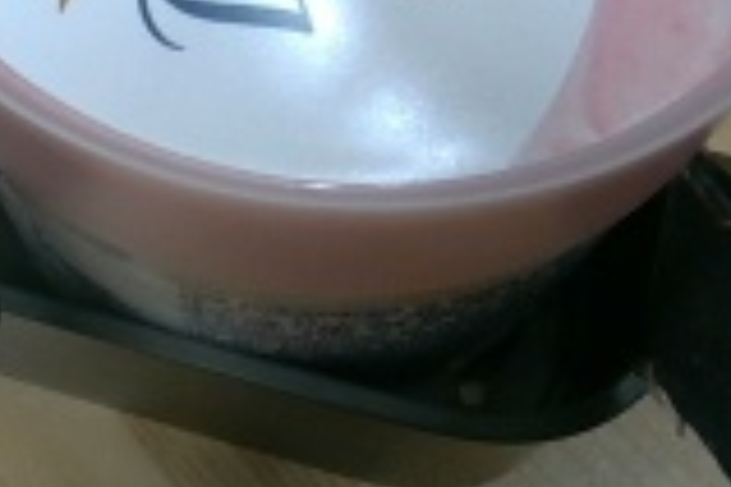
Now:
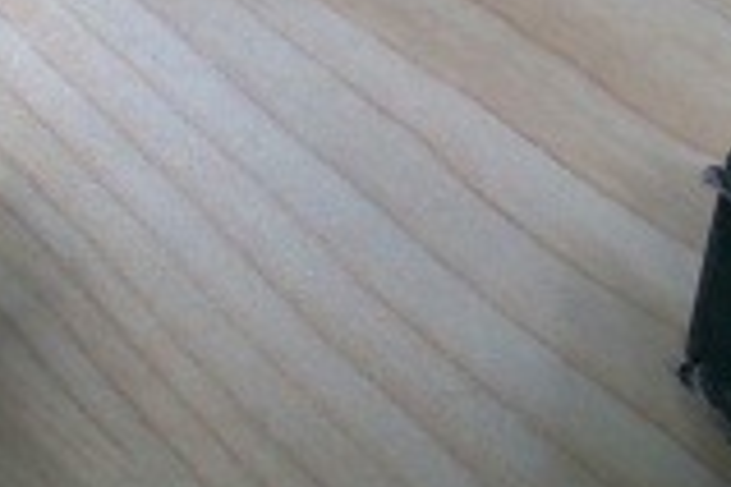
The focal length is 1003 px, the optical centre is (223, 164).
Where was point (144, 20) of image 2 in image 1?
out of view
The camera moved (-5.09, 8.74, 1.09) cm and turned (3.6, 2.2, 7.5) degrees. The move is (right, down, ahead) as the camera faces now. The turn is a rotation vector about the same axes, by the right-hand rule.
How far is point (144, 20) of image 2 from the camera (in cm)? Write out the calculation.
In image 1: out of view, so can't triangulate
Depth ~ 12.3 cm
